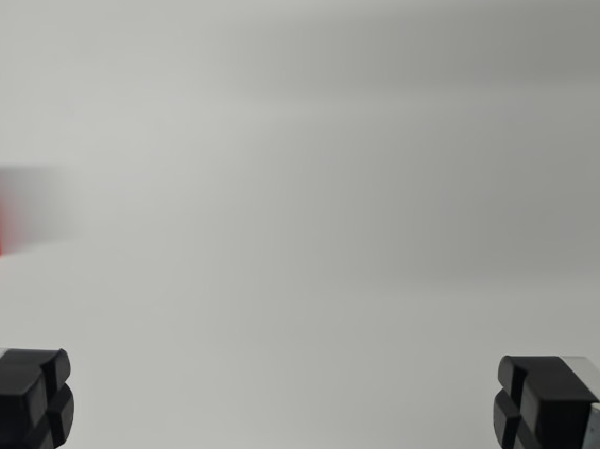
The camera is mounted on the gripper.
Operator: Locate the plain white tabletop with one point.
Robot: column 297, row 320
